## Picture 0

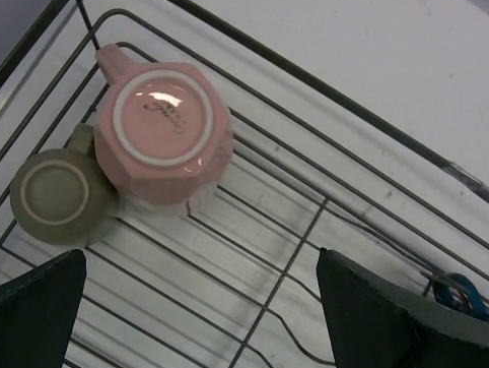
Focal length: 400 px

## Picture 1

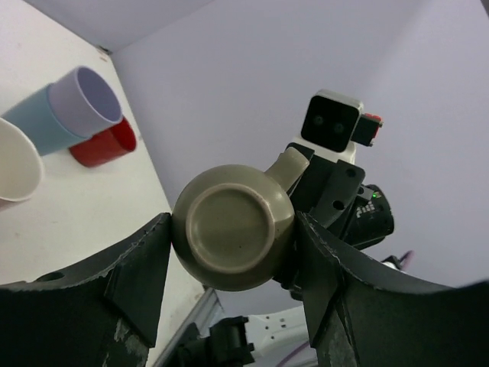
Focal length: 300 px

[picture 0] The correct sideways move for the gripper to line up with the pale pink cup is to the left.
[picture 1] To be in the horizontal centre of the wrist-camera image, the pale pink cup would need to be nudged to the right.
